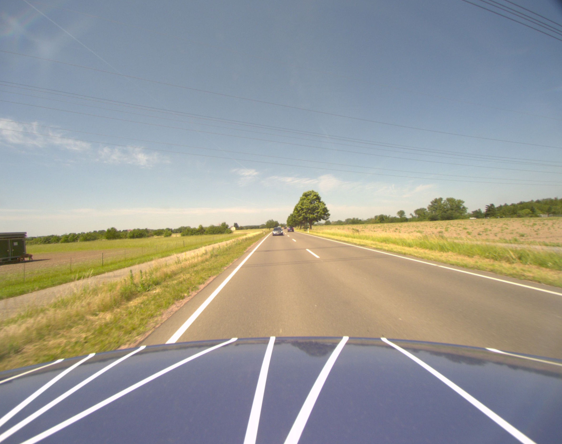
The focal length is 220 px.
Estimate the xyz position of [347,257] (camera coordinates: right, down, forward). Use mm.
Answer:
(3262, 1772, 10790)

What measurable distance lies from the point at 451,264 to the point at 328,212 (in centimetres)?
5181

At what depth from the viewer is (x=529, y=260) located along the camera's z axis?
25.0ft

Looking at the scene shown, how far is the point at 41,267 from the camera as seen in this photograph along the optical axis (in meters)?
18.6

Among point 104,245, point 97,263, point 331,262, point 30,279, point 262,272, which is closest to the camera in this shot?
point 262,272

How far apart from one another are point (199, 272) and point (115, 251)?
32.9 meters

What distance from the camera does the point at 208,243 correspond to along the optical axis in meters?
36.5

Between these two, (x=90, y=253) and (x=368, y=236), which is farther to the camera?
(x=90, y=253)

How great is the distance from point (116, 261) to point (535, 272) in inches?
1036

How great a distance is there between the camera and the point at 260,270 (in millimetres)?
8225

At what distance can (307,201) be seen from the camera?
189 feet

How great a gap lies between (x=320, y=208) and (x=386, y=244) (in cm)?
4184

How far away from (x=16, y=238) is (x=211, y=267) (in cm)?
3015

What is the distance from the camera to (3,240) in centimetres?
2187

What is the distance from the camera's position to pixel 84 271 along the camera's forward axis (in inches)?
577

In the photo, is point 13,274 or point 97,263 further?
point 97,263

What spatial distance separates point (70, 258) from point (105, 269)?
59.2 feet

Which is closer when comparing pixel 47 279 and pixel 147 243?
pixel 47 279

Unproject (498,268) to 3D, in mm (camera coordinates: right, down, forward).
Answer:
(7165, 1535, 7375)

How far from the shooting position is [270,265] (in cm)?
923

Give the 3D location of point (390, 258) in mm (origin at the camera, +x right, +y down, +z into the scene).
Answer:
(5139, 1724, 10346)

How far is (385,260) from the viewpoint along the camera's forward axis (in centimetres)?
995

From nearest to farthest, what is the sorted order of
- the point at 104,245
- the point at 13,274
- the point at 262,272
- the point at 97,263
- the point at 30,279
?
the point at 262,272
the point at 30,279
the point at 13,274
the point at 97,263
the point at 104,245
